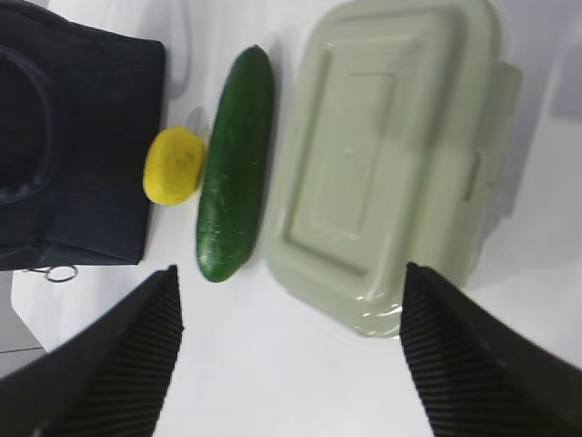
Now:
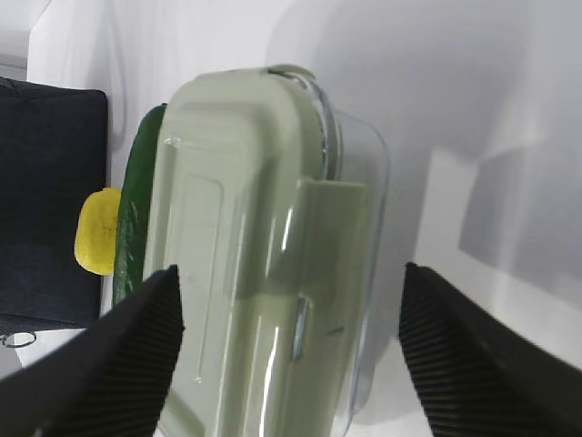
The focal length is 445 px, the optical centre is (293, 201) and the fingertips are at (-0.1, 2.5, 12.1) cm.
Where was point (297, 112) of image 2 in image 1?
[485, 7]
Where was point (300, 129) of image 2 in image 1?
[489, 20]
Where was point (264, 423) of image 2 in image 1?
[439, 245]
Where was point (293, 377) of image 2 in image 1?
[462, 214]
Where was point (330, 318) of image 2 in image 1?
[490, 173]
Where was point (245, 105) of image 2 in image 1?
[431, 7]
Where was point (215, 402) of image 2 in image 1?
[383, 244]
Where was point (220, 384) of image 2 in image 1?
[391, 224]
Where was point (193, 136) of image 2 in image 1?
[357, 41]
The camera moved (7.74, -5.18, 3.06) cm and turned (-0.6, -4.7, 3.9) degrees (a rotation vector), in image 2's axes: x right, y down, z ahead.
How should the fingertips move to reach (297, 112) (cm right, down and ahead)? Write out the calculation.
In image 1: (485, 7)
Lens distortion: small
Corrected for the turn = (485, 7) rotated by (0.6, 4.7, -3.9) degrees = (516, -21)
Disparity in x = 516 - 297 = 219 px
Pixels from centre = 516 - 293 = 223 px
Depth = (focal length × move right - pixels from centre × move ahead) / disparity = (445 × 7.74 - 223 × 3.06) / 219 = (3444.3 - 682.38) / 219 = 2761.92 / 219 = 12.6 cm
Right of the camera = (x - centre x) × depth / focal length = (297 - 293) × 12.6 / 445 = 0.1 cm
Down from the camera = (y - centre y) × depth / focal length = (112 - 201) × 12.6 / 445 = -2.5 cm
Offset = (right, down, depth) - fingertips = (0.1, -2.5, 12.6) - (-0.1, 2.5, 12.1) = (0.2, -5.0, 0.5) cm
Between the fingers? no
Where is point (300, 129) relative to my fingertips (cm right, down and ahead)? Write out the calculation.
In image 1: (489, 20)
Lens distortion: small
Corrected for the turn = (489, 20) rotated by (0.6, 4.7, -3.9) degrees = (522, -8)
Disparity in x = 522 - 300 = 222 px
Pixels from centre = 522 - 293 = 229 px
Depth = (focal length × move right - pixels from centre × move ahead) / disparity = (445 × 7.74 - 229 × 3.06) / 222 = (3444.3 - 700.74) / 222 = 2743.56 / 222 = 12.4 cm
Right of the camera = (x - centre x) × depth / focal length = (300 - 293) × 12.4 / 445 = 0.2 cm
Down from the camera = (y - centre y) × depth / focal length = (129 - 201) × 12.4 / 445 = -2.0 cm
Offset = (right, down, depth) - fingertips = (0.2, -2.0, 12.4) - (-0.1, 2.5, 12.1) = (0.3, -4.5, 0.3) cm
Between the fingers? no
